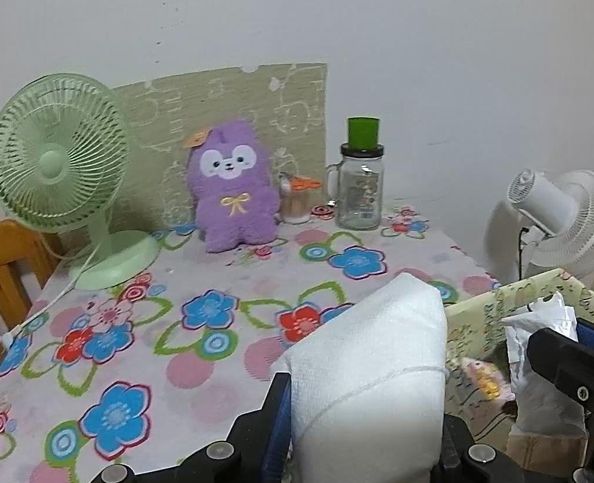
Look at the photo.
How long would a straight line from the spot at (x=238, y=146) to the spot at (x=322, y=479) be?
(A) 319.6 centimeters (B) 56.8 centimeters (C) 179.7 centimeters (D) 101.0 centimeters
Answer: B
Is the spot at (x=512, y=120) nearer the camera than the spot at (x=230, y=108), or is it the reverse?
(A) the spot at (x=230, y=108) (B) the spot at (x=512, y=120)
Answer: A
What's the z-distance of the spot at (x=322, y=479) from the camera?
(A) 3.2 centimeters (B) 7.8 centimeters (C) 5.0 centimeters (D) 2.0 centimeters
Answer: B
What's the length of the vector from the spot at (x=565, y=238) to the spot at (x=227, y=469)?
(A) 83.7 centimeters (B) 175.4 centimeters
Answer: A
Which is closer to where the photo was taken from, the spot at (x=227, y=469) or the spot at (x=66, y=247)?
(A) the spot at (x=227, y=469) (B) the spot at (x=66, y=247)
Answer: A
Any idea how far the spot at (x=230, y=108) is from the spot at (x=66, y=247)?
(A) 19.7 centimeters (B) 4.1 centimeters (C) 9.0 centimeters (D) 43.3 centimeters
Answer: D
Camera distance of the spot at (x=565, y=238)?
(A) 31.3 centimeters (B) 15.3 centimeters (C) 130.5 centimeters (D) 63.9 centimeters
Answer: D
